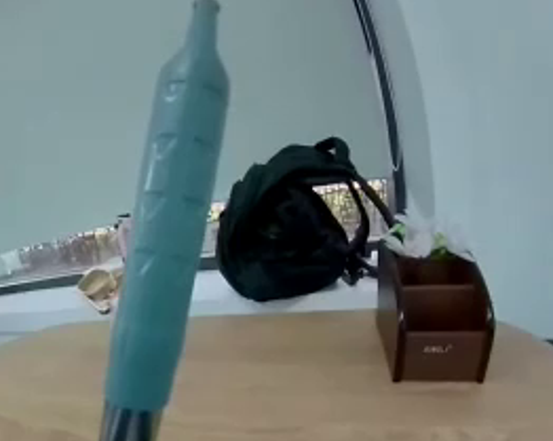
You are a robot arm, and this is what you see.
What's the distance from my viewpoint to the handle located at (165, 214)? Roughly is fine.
8cm
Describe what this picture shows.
A long teal object with a dark end is held up close to the camera, in front of a light wooden table with a brown organizer, white flowers and a dark backpack by a window.
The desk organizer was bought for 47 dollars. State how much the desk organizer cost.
The desk organizer cost 47 dollars.
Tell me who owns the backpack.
Can't tell from the photo.
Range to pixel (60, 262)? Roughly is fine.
132cm
